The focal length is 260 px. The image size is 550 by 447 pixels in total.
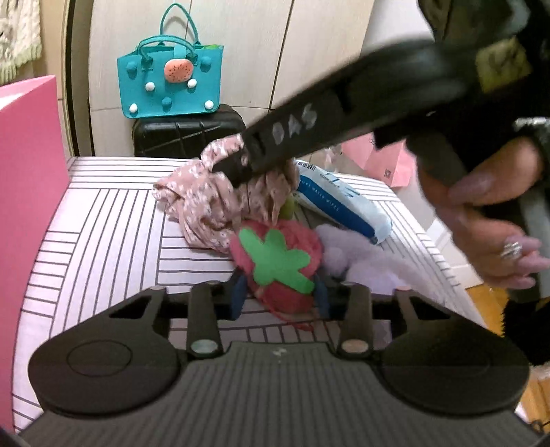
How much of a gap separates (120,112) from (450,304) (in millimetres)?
1029

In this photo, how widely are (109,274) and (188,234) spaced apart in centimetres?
6.5

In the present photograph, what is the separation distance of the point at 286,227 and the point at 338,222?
59 millimetres

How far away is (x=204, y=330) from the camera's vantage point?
0.068m

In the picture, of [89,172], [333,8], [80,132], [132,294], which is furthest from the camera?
[80,132]

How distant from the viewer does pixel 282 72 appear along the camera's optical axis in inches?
34.82

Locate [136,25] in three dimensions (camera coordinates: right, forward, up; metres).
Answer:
(-0.465, 0.578, 0.613)

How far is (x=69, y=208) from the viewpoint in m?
0.174

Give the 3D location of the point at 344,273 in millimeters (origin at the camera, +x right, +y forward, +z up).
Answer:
(44, 161, -40)

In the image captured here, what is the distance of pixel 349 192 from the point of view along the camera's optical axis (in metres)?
0.238

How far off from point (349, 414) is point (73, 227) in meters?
0.223

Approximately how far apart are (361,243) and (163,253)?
0.462ft

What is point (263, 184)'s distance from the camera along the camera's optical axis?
6.07 inches

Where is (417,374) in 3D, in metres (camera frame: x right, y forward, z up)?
(0.032, 0.044, -0.038)

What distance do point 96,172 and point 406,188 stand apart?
2.663ft

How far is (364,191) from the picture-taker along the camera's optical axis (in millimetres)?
308

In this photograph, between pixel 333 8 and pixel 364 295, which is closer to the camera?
pixel 364 295

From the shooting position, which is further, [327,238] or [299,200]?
[299,200]

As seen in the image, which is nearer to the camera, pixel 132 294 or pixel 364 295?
pixel 364 295

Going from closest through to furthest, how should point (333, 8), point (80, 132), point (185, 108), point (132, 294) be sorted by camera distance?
point (132, 294), point (185, 108), point (333, 8), point (80, 132)

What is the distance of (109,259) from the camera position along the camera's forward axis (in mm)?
153

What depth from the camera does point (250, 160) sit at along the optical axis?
101 mm

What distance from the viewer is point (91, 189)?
20.0cm
